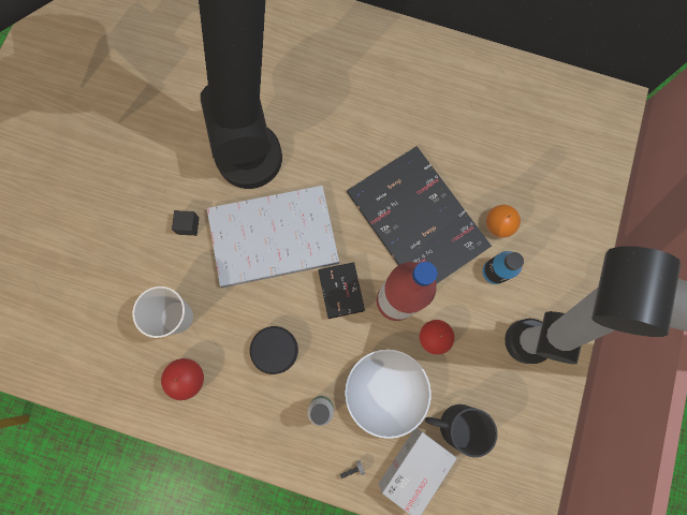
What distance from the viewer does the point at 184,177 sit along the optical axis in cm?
98.8

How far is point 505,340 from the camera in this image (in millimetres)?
932

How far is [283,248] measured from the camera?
0.94 meters

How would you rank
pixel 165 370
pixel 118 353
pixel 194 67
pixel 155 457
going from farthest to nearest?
pixel 155 457 → pixel 194 67 → pixel 118 353 → pixel 165 370

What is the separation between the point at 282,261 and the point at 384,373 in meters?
0.28

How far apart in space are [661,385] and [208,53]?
812 mm

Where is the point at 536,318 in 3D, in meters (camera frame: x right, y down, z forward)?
(0.365, 0.115, 0.948)

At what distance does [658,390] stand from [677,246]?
0.803ft

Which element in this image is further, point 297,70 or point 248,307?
point 297,70

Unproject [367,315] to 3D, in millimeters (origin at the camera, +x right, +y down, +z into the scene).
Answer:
(45, 110, 941)

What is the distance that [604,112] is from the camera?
1040 mm

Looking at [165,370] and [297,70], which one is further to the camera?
[297,70]

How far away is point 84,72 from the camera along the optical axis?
3.378ft

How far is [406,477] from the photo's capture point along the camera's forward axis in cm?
81.9

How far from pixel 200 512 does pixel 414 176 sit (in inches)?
52.26

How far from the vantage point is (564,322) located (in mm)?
661

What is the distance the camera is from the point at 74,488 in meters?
1.64

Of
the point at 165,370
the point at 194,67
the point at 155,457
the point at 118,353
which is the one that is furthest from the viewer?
the point at 155,457

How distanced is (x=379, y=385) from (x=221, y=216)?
1.421 feet

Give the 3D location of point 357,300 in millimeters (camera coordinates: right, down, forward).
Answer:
(27, 80, 917)

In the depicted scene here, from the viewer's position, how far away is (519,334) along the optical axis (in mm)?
906

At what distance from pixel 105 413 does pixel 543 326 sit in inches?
30.23
